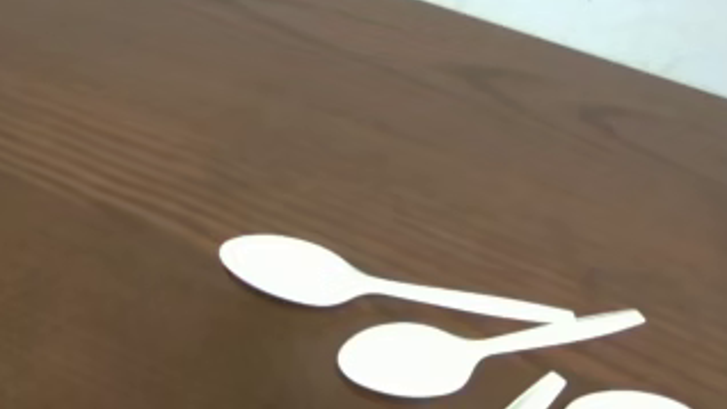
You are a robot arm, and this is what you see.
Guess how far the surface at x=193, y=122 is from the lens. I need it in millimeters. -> 409 millimeters.
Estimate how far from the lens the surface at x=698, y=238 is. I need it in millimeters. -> 430 millimeters.
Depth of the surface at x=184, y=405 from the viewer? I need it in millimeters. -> 268 millimeters.
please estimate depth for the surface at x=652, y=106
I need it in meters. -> 0.552 meters.
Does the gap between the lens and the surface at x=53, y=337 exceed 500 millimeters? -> Nope.
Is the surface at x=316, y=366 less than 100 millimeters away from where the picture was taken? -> Nope.
